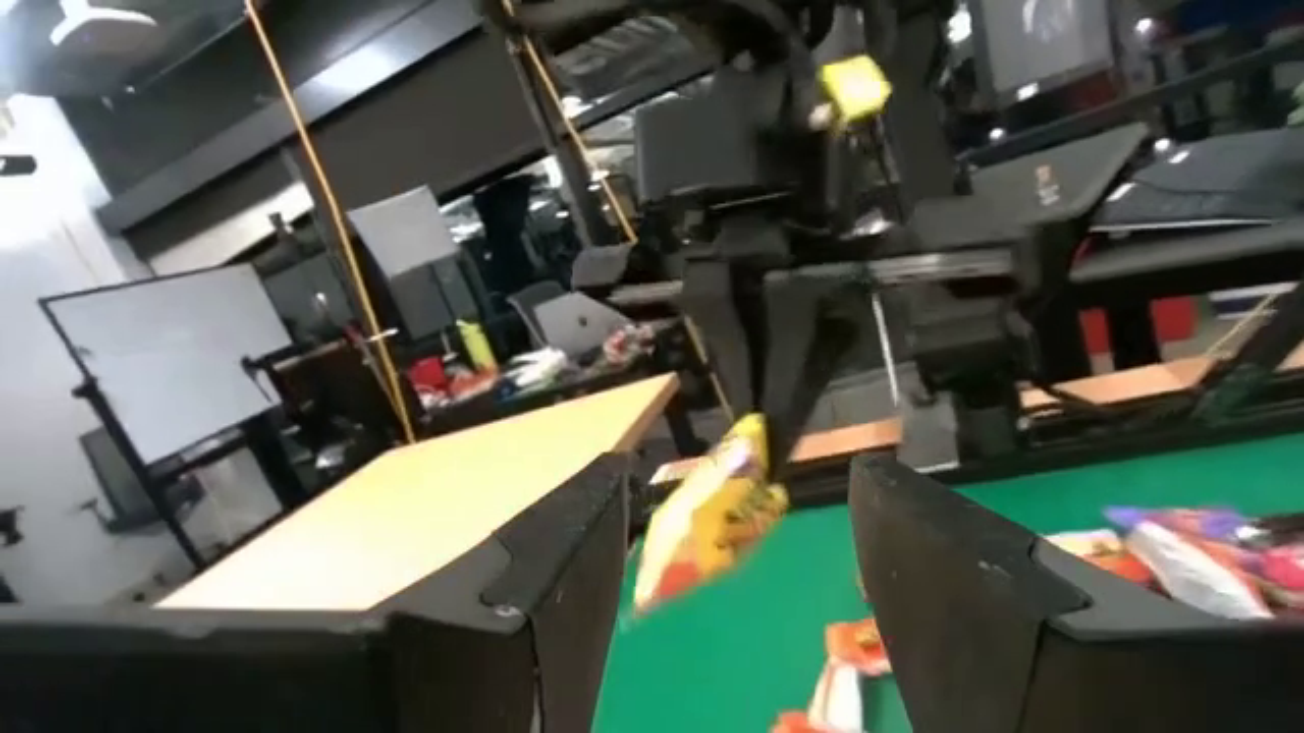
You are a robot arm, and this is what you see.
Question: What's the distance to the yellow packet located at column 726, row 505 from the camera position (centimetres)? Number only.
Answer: 23.2

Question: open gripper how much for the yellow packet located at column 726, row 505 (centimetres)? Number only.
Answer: 3.3

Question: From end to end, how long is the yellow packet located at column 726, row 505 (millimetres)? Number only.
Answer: 66

